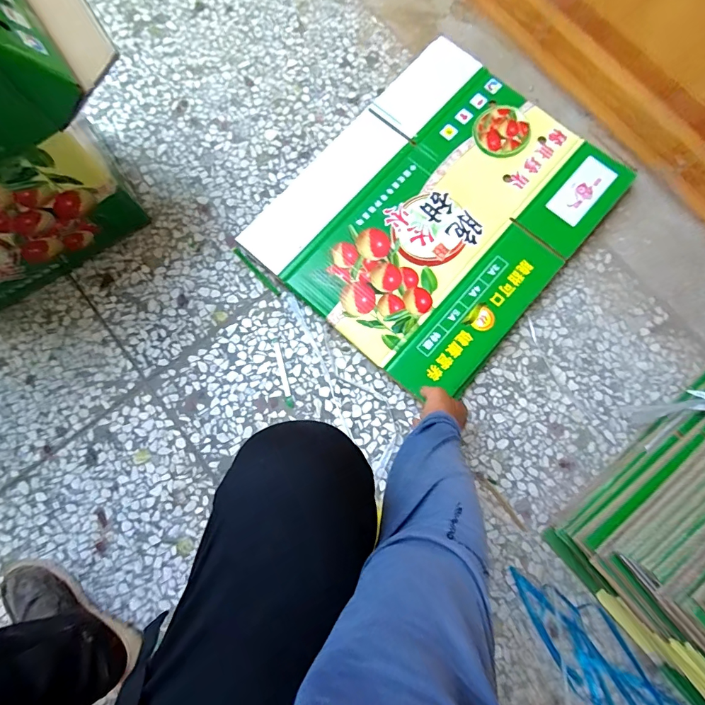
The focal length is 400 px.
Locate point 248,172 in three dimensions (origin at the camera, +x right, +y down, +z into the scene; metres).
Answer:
(-0.208, -0.362, 0.805)

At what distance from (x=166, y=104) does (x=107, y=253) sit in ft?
1.103

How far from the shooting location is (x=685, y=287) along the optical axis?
0.771 meters

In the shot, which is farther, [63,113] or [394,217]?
[394,217]

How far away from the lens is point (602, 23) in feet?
2.375

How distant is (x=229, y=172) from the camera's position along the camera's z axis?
2.639 ft

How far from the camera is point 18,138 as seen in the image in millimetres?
515

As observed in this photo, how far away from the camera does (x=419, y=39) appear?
0.868 meters

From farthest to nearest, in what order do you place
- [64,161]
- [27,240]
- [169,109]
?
[169,109] → [27,240] → [64,161]

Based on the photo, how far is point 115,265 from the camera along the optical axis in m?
0.770

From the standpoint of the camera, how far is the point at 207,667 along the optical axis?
0.285 m

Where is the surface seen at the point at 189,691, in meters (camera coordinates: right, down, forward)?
(-0.117, 0.244, 0.288)

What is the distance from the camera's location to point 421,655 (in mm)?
210

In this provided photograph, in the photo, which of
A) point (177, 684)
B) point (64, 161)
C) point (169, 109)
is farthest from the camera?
point (169, 109)

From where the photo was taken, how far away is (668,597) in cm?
41.8

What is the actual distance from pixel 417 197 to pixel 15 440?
85.8 cm

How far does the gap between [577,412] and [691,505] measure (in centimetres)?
25.7

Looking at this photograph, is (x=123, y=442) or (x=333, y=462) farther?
(x=123, y=442)

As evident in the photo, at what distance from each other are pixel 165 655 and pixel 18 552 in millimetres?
570

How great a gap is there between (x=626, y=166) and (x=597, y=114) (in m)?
0.127

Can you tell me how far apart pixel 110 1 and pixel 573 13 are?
0.940 m

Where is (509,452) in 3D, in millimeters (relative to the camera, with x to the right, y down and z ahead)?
(280, 179, 717)
